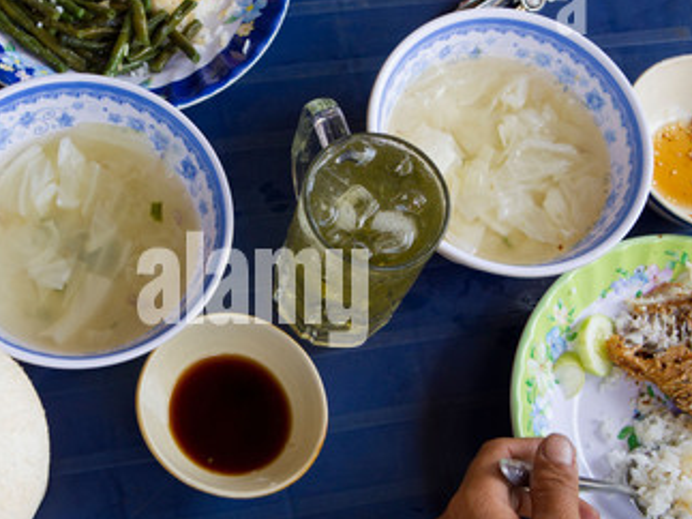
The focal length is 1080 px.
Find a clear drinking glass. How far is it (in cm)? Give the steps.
Pixel: (354, 228)
Edge pixels: (335, 346), (369, 134)
Apparent span = sqrt((369 - 335)**2 + (346 - 134)**2) = 215 px
Physical span ~ 12.1 cm
Depth = focal length * physical span / apparent span = 1080 * 12.1 / 215 = 60.8 cm
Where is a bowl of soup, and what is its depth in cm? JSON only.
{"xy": [73, 221], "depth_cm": 63.6}
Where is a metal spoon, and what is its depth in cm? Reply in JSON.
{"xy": [523, 479], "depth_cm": 60.2}
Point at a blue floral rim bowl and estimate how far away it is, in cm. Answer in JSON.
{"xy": [37, 123], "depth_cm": 61.3}
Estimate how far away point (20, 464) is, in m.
0.54
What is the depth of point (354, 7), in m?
0.74
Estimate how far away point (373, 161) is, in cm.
61.0
